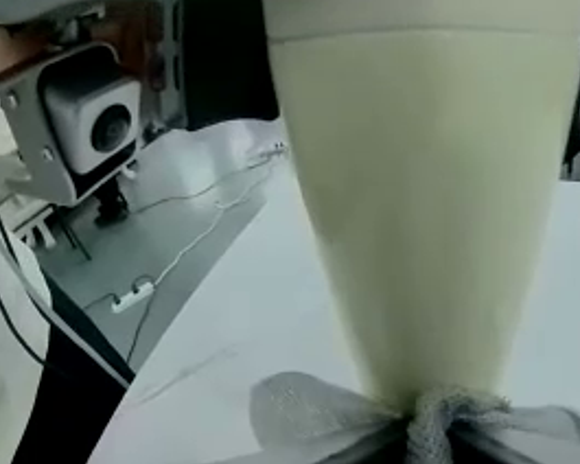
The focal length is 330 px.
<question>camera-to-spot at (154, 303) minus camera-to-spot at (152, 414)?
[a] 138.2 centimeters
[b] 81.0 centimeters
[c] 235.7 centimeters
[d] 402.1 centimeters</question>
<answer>a</answer>
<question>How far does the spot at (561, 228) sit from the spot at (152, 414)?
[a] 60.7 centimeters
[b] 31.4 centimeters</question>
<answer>b</answer>
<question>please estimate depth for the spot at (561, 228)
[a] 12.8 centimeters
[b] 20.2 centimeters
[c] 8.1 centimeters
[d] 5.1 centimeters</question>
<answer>b</answer>
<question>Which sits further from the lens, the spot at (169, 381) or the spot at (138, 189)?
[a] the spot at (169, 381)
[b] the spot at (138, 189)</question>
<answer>b</answer>
